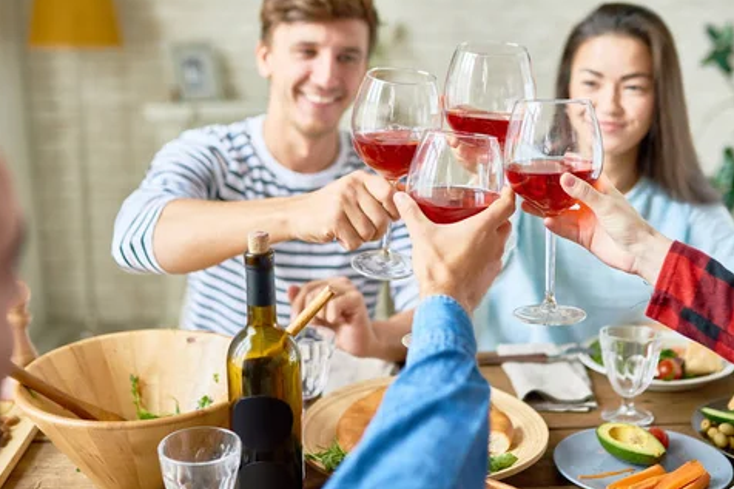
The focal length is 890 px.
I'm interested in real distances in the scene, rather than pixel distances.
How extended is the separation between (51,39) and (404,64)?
5.17ft

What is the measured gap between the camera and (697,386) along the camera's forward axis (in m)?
1.76

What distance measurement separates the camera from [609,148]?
2.46 meters

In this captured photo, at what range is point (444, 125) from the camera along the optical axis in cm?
145

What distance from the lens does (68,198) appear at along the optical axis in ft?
14.7

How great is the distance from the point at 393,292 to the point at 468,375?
1653 mm

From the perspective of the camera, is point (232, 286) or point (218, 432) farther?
point (232, 286)

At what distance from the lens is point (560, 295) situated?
248 cm

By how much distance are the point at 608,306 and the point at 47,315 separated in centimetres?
312

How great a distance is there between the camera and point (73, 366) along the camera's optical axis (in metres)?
1.48

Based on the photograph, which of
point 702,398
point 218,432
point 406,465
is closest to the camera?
point 406,465

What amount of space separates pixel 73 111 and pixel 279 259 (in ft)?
7.97

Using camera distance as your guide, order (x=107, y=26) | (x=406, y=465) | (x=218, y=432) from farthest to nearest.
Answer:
1. (x=107, y=26)
2. (x=218, y=432)
3. (x=406, y=465)

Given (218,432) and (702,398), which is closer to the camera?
(218,432)

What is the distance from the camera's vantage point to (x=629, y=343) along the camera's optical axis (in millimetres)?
1559

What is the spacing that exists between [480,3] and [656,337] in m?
2.94

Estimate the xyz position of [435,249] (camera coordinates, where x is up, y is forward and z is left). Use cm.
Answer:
(-1, 105, -8)

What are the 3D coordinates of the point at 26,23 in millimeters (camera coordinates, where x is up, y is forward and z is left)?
(1046, 4294, 1612)

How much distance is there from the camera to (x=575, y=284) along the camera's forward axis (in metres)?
2.51

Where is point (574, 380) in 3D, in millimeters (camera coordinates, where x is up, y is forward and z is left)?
(-267, 1747, -408)

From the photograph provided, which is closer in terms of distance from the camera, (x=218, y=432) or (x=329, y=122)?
(x=218, y=432)

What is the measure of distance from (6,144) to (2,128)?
7 cm

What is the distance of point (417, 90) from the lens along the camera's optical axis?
1.35m
